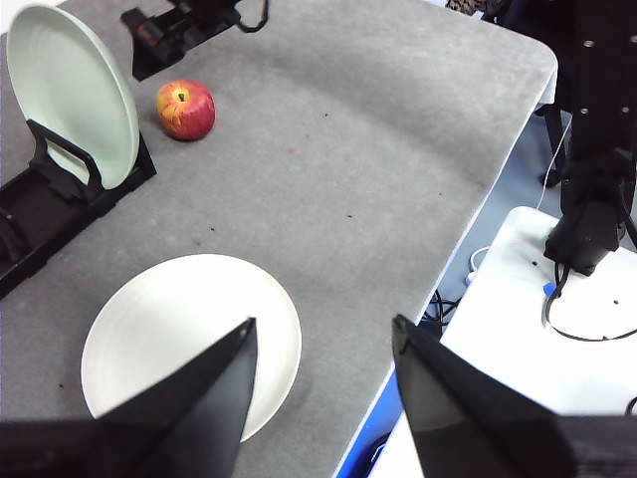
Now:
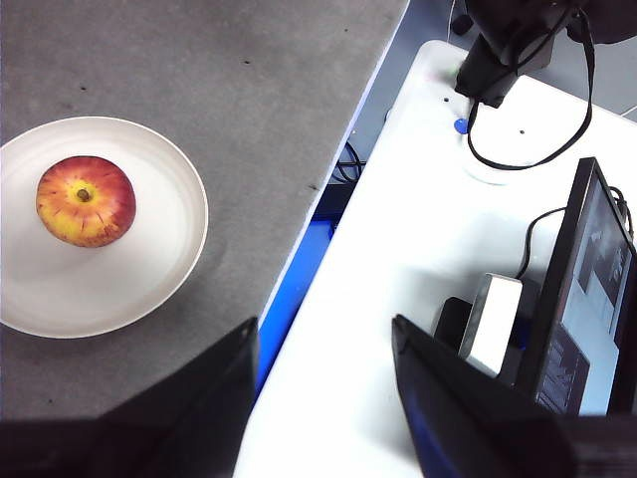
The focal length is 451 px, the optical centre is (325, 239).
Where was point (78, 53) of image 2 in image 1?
[213, 200]
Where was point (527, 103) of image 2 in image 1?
[622, 273]
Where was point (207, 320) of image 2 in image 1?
[286, 460]
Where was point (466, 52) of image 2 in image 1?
[555, 219]
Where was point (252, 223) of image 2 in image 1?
[339, 365]
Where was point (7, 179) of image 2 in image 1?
[139, 302]
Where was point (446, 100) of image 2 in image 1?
[534, 263]
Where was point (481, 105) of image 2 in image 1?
[571, 271]
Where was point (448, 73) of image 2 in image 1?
[536, 238]
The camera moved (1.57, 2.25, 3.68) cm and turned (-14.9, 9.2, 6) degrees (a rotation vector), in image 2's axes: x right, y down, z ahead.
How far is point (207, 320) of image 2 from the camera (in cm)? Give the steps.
Match in image 1: (286, 460)
Lens distortion: small
Without the rotation = (286, 460) rotated by (14.9, -9.2, -6) degrees = (234, 338)
Shift in x = 234 − 207 = 27 px
Pixels from centre = 234 − 325 = -91 px
Depth = (focal length × move right − pixels from centre × move ahead) ÷ shift = (451 × 1.57 − (-91) × 3.68) ÷ 27 = (708.07 − (-334.88)) ÷ 27 = 1042.95 ÷ 27 = 38.6 cm
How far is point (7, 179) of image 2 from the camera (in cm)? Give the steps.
Match in image 1: (139, 302)
Lens distortion: small
Without the rotation = (139, 302) rotated by (14.9, -9.2, -6) degrees = (51, 209)
Shift in x = 51 − 7 = 44 px
Pixels from centre = 51 − 325 = -274 px
Depth = (focal length × move right − pixels from centre × move ahead) ÷ shift = (451 × 1.57 − (-274) × 3.68) ÷ 44 = (708.07 − (-1008.32)) ÷ 44 = 1716.39 ÷ 44 = 39.0 cm
